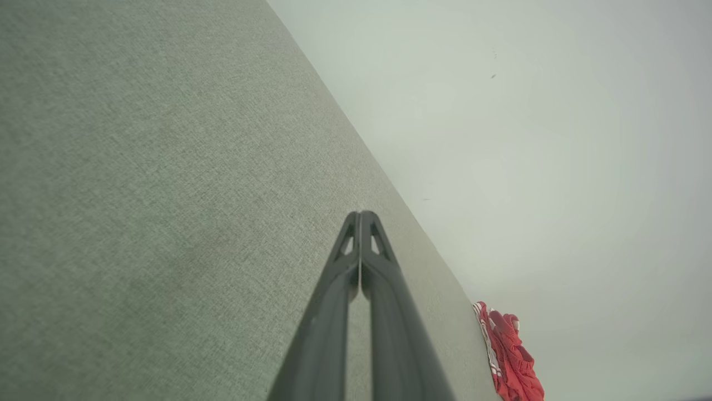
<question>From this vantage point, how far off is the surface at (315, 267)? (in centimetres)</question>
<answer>Around 23.7 cm.</answer>
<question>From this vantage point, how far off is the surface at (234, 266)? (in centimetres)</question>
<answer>Around 17.9 cm.</answer>
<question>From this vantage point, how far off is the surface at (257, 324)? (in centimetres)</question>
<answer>Around 17.6 cm.</answer>
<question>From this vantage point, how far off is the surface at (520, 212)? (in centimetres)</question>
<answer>Around 69.7 cm.</answer>
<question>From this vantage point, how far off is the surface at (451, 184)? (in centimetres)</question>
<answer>Around 68.2 cm.</answer>
